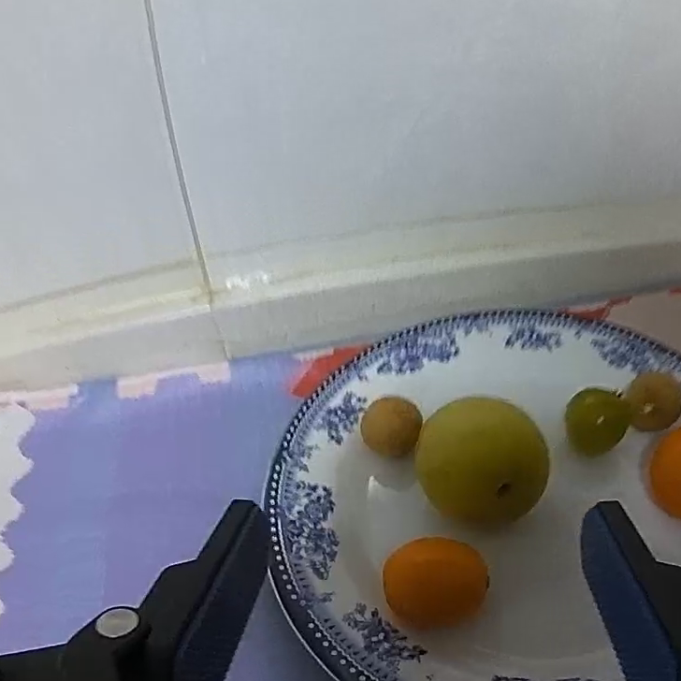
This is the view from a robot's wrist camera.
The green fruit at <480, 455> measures 4.9 centimeters across.
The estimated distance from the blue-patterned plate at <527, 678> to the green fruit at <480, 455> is 7.9 centimeters.
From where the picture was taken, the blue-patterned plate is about 16.6 centimeters away.
